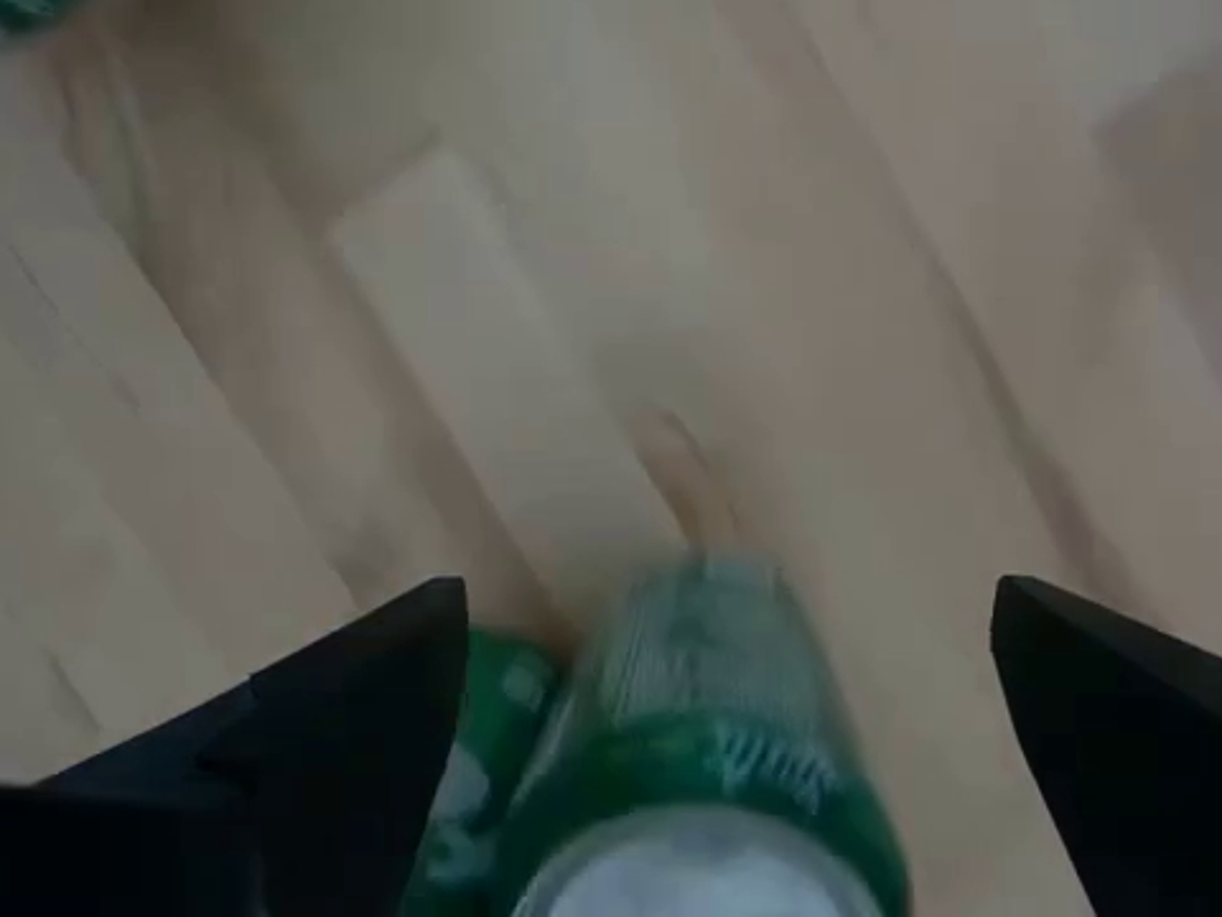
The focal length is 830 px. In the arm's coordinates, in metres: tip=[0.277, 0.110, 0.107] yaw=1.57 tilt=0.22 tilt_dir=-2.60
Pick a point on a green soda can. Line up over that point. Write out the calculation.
Green soda can: at (698, 811)
Spot straight below the gripper: (726, 459)
Offset right in the picture ≈ -0.001 m
Offset up in the picture ≈ -0.027 m
Picture right, in the arm's axes = (cos(yaw), sin(yaw)) = (cos(1.57), sin(1.57)) = (0.001, 1.000)
Picture up, in the arm's axes = (-sin(yaw), cos(yaw)) = (-1.000, 0.001)
Move = offset right · picture right + offset up · picture up = -0.001 · (0.001, 1.000) + (-0.027) · (-1.000, 0.001) = (0.027, -0.001) m
Target = tip + move = (0.277, 0.110) + (0.027, -0.001) = (0.304, 0.109) m
Length of the move = √(0.027² + (-0.001)²) = 0.027 m
Lined up to begin with (within 0.02 m)? 0.027 ≥ 0.02, so no
